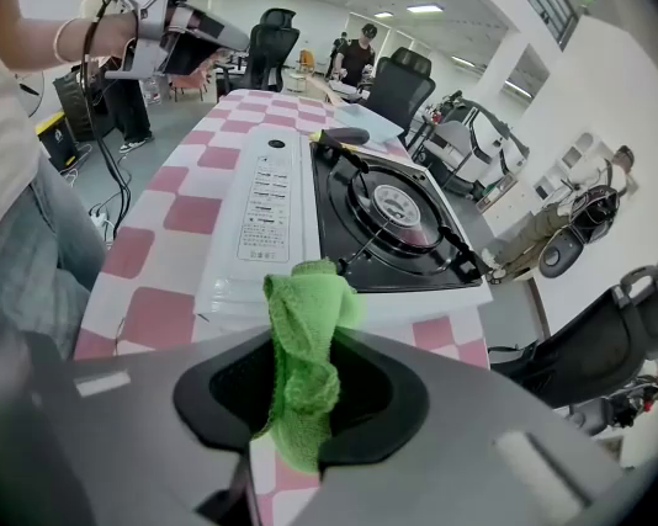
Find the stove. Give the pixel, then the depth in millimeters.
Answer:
[320,218], 166 millimeters

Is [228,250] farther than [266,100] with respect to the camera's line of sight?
No

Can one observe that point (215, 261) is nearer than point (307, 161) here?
Yes

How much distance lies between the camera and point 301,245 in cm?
14.5

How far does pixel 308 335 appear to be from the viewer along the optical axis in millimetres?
86

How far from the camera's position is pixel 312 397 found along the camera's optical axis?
0.252 ft

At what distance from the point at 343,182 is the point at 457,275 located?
0.559ft

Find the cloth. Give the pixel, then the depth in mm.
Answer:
[307, 355], 83 mm

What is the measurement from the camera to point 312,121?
0.419 m

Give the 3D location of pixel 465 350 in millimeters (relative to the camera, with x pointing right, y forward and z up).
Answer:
(218, 259, -143)

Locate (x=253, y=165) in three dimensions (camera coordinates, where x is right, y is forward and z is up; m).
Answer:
(-0.079, 0.168, 0.102)

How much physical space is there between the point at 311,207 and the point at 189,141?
1.108 feet

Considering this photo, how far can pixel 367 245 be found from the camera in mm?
170

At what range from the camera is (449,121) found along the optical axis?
1672 mm

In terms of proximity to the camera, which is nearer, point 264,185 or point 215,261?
point 215,261

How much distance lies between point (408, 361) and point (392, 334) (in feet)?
0.575

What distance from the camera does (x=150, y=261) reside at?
0.164m

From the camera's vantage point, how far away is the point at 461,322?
0.280 meters

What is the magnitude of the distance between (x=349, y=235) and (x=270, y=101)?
1.853ft
